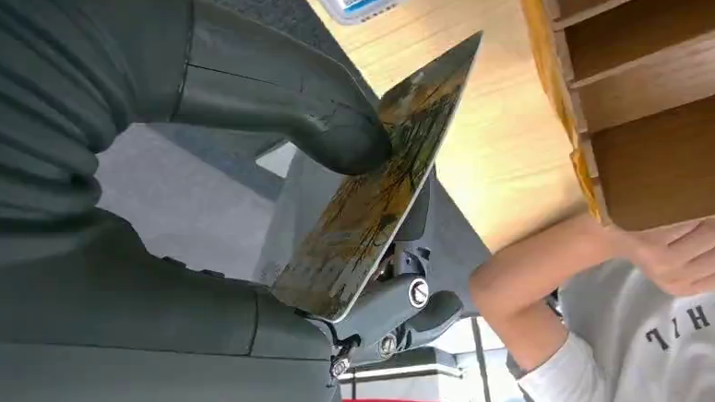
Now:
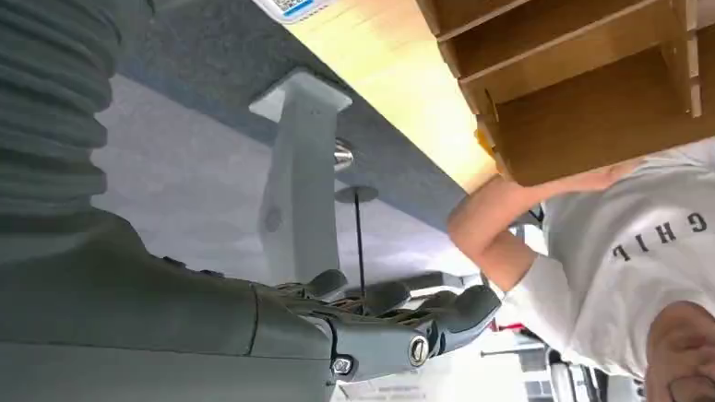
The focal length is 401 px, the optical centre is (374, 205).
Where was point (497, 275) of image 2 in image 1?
[520, 350]
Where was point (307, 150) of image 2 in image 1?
[310, 208]
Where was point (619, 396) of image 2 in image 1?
out of view
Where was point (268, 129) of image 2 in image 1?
[273, 184]
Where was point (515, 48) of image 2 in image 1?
[646, 46]
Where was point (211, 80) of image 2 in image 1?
[222, 131]
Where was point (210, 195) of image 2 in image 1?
[202, 247]
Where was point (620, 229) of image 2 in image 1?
[652, 311]
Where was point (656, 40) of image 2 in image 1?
out of view
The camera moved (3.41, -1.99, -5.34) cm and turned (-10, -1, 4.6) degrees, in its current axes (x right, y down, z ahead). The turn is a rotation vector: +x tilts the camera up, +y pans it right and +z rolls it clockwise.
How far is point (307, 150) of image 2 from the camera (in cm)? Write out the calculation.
Match in image 1: (310, 208)
Lens distortion: small
Without the rotation = (310, 208) rotated by (10, 1, -4.6) degrees = (314, 142)
Shift in y = 142 - 150 = -8 px, too small to triangulate
Estimated depth ≈ 142.8 cm
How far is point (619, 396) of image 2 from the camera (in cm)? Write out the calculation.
Match in image 1: out of view, so can't triangulate
Estimated depth ≈ 145.7 cm
